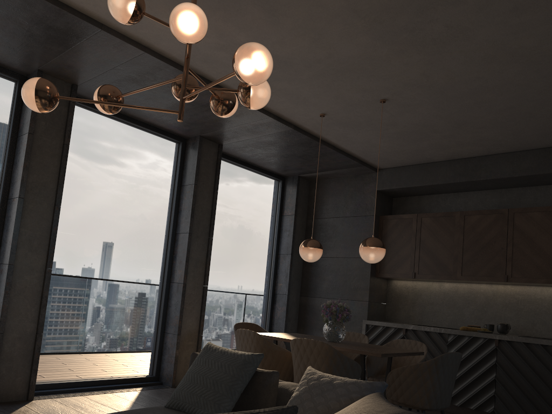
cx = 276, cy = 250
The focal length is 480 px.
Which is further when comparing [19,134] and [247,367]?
[19,134]

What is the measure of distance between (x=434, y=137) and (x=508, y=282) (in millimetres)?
1891

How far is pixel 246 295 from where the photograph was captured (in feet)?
22.3

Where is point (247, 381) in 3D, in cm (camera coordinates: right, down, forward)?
(-17, 77, 279)

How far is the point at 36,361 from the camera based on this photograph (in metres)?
4.36

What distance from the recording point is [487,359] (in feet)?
17.4

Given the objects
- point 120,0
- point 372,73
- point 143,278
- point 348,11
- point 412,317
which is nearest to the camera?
point 120,0

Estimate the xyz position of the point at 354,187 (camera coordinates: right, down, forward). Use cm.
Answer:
(114, -92, 688)

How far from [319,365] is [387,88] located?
2.48 m

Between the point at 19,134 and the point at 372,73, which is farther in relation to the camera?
the point at 19,134

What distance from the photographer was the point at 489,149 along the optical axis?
5485mm

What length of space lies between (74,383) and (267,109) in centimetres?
345

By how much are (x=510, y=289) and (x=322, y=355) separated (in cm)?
336

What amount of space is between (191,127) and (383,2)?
118 inches

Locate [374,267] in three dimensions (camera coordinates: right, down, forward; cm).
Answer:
(136, 23, 659)

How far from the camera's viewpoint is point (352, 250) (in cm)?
676

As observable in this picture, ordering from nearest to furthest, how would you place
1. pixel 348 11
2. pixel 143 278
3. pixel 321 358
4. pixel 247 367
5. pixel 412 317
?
pixel 247 367 < pixel 348 11 < pixel 321 358 < pixel 143 278 < pixel 412 317

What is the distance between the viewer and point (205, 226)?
588 cm

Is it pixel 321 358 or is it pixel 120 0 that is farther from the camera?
pixel 321 358

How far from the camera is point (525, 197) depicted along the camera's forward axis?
580 cm

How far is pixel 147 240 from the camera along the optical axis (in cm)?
558

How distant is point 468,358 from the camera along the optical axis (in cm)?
543

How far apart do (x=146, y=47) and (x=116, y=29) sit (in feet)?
0.91
